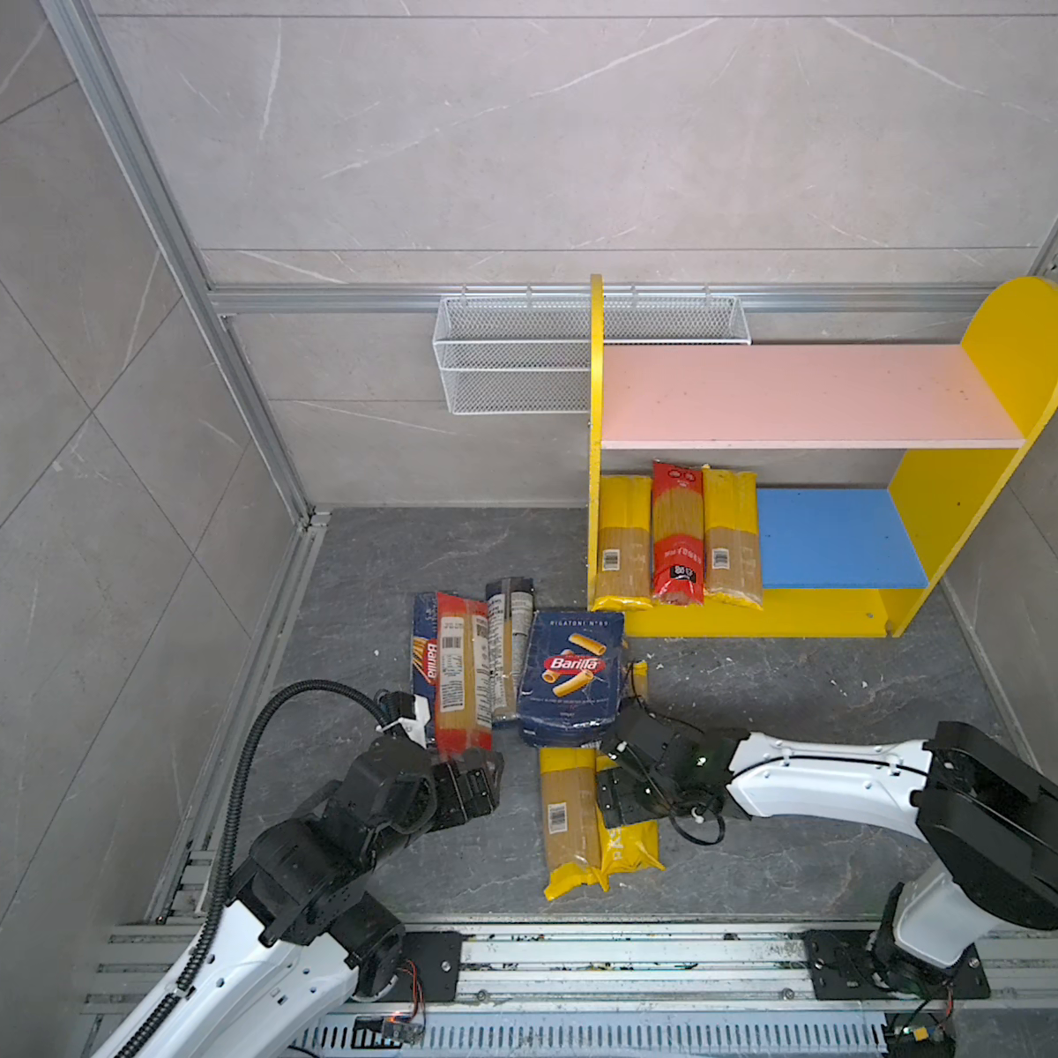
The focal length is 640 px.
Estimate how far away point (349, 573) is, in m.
1.14
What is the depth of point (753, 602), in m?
0.90
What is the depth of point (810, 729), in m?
0.94
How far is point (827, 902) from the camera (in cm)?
80.2
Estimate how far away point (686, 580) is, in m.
0.89
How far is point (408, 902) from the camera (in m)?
0.80
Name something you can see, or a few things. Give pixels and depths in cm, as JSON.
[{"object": "yellow spaghetti pack top", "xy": [624, 506], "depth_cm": 99.7}, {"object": "aluminium base rail", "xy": [426, 987], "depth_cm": 73.3}]
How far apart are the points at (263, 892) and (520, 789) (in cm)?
43.0
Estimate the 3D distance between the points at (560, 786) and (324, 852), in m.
0.40
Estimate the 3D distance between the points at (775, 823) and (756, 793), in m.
0.33
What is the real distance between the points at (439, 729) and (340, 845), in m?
0.34
